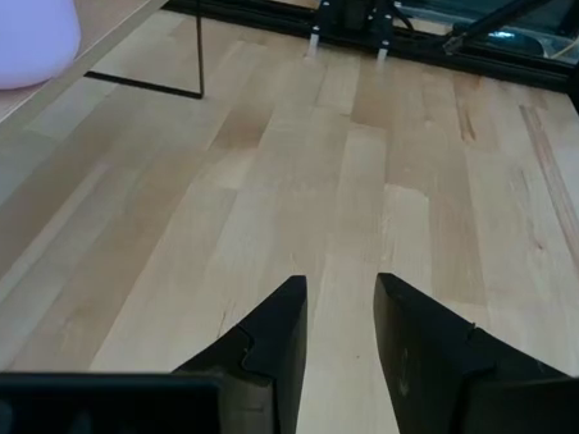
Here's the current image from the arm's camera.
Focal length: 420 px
<question>Tell me which of pixel 329,313 and pixel 285,67 is more distant from the lens.</question>
<answer>pixel 285,67</answer>
<question>How far off is pixel 149,361 from whoever took this picture (inches)? Digits only.</question>
<answer>11.2</answer>
<question>Pixel 258,59 farther than pixel 67,100 by (inches)? Digits only.</question>
<answer>4.6</answer>
<question>Is pixel 10,336 more remote from the camera than pixel 450,423? Reply YES or NO.</question>
<answer>YES</answer>
